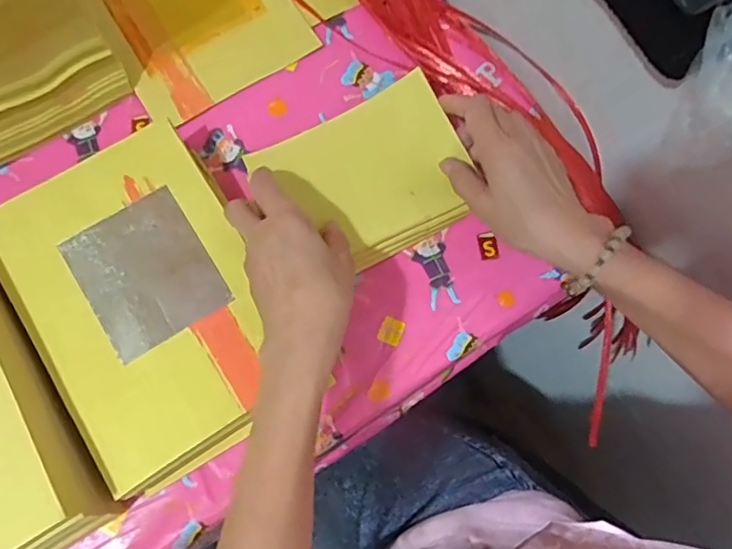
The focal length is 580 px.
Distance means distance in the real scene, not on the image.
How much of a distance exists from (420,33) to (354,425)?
1.128 ft

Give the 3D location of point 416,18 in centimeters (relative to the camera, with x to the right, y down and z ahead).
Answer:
(4.5, -22.9, 51.8)

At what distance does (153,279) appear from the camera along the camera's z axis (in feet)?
1.357

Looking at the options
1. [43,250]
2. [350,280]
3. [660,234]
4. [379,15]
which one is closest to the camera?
[350,280]

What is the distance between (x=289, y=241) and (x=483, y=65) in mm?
273

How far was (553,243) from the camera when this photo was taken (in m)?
0.388

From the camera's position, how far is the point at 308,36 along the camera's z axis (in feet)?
1.688

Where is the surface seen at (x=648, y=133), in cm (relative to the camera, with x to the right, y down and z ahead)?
(20.7, -10.3, 42.8)

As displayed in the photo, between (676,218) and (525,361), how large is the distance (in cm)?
48.6

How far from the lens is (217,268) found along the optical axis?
0.420 metres

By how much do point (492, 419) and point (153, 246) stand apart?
2.860ft

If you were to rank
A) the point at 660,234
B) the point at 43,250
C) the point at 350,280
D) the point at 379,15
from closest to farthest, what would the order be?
the point at 350,280 < the point at 43,250 < the point at 660,234 < the point at 379,15

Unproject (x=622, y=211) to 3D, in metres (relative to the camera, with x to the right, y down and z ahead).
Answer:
(0.223, -0.055, 0.508)

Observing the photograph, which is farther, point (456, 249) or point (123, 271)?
point (456, 249)

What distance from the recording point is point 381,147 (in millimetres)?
476

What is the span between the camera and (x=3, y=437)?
342mm

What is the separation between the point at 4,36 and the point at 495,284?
15.72 inches

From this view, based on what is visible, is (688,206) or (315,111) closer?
(688,206)

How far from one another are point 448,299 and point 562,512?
0.692ft

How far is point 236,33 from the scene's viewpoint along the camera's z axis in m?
0.515

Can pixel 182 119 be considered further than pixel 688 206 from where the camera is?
Yes

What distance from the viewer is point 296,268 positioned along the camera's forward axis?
1.154ft

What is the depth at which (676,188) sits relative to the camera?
432mm
